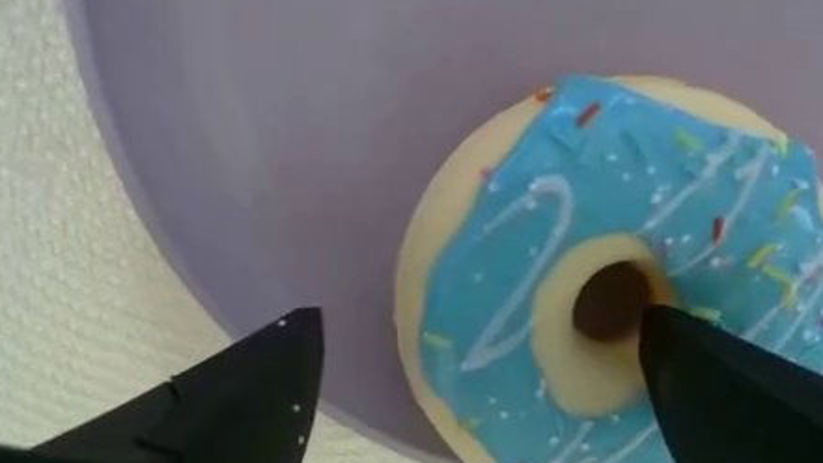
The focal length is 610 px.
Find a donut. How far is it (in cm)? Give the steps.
Position in the image: (627, 198)
Endpoints: (444, 438), (783, 134)
Size in the image = sqrt((783 - 444)**2 + (438 - 134)**2) = 455 px
Real size ~ 7.6 cm
Depth = focal length * real size / size in the image = 610 * 7.6 / 455 = 10.2 cm
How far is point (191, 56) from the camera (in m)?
0.106
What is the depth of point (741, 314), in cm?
10.1
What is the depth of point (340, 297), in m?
0.125
